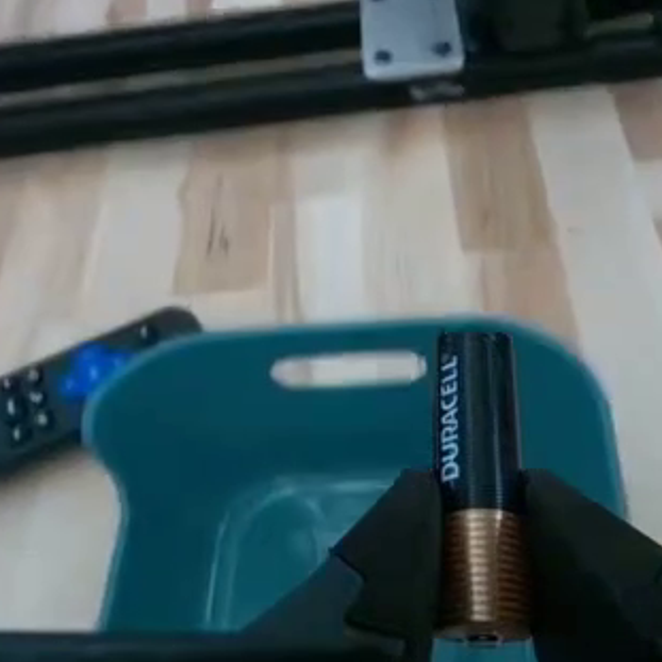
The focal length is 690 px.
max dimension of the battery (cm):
4.6
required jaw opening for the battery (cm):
1.1
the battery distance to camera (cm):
8.6
